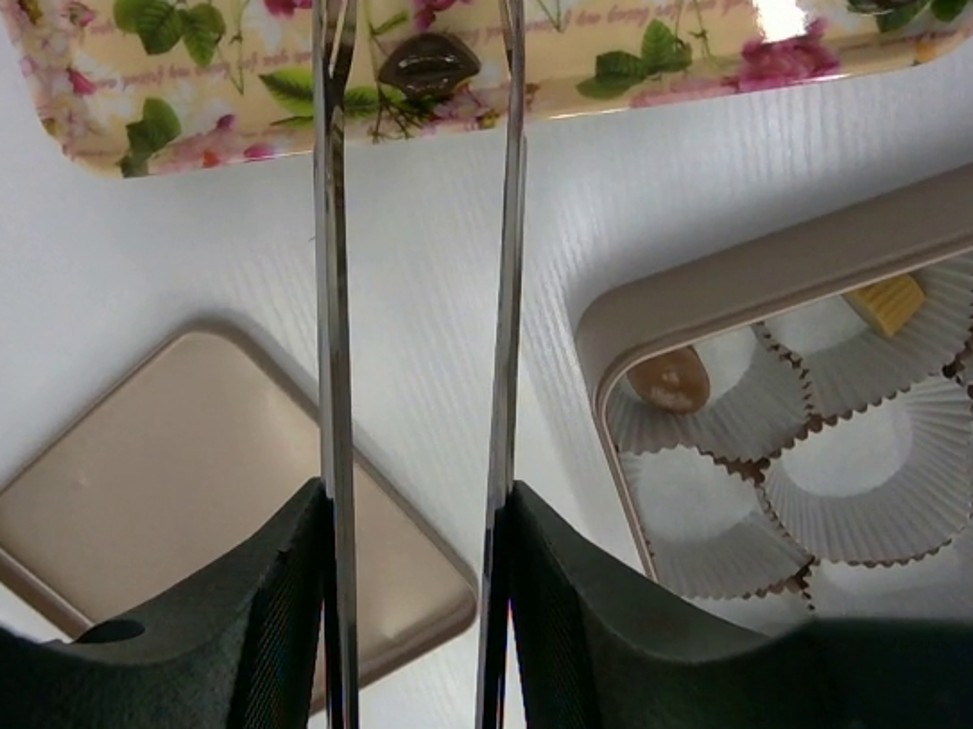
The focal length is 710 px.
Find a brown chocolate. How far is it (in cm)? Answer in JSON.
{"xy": [671, 380], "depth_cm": 25.2}
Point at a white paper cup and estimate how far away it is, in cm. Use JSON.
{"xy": [873, 488], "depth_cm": 28.0}
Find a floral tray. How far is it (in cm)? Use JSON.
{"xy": [156, 76], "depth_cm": 23.7}
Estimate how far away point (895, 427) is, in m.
0.267
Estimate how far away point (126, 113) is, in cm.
24.3
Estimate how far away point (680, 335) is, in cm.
20.8
